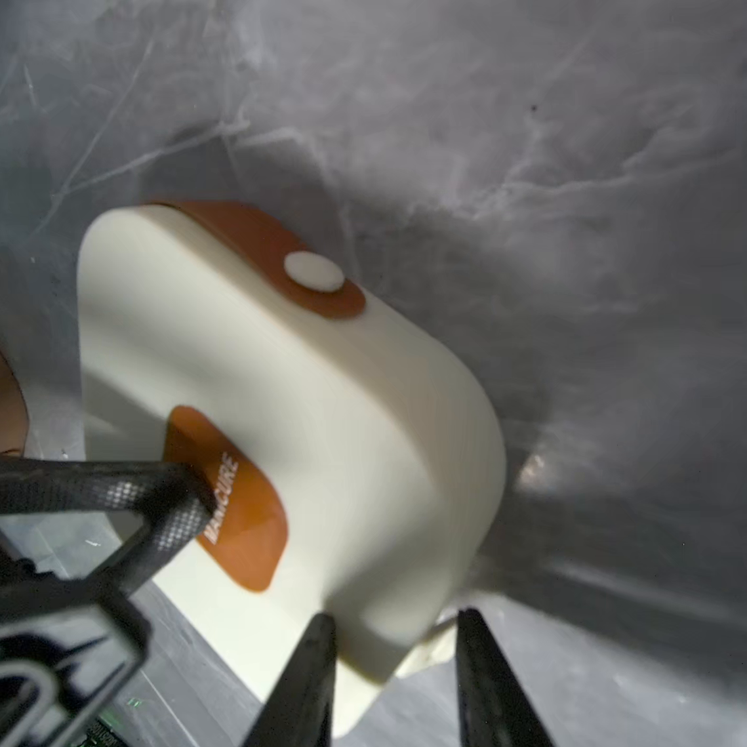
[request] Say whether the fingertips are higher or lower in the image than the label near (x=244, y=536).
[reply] lower
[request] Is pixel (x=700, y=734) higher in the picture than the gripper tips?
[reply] no
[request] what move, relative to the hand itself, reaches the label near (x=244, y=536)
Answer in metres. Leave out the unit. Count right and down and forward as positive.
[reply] [-0.030, -0.014, 0.013]
